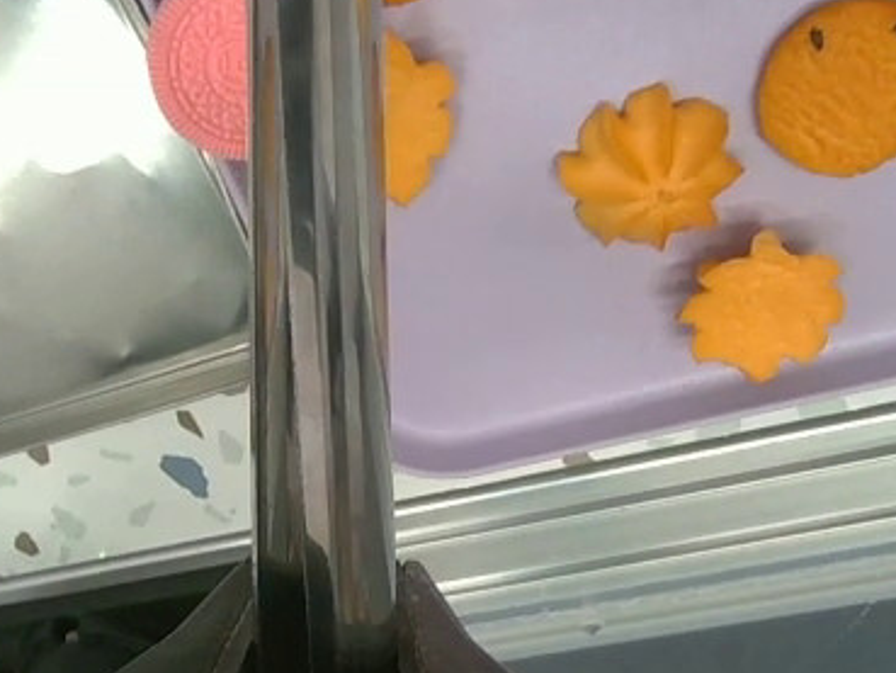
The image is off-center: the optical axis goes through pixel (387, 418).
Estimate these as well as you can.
Please provide the x, y, z coordinates, in millimeters, of the round chip cookie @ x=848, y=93 in a frame centered at the closed fingertips of the gripper and aligned with the camera (x right, y down, z forward). (116, -100, 70)
